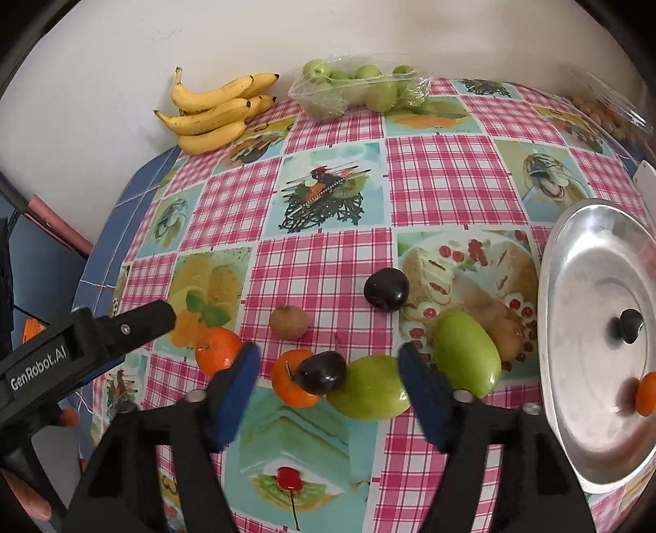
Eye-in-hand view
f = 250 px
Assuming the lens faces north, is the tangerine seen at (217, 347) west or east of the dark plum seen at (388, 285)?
west
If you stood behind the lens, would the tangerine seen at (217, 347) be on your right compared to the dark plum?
no
